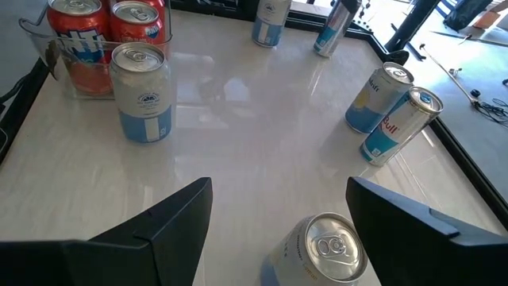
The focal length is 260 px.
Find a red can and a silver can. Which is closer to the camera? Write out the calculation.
Red can: pixel (136, 22), depth ≈ 31.8 cm
Silver can: pixel (140, 71), depth ≈ 27.1 cm
Depths: 27.1 < 31.8
Answer: silver can
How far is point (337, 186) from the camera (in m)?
0.394
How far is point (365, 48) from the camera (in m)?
0.728
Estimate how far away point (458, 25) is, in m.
3.805
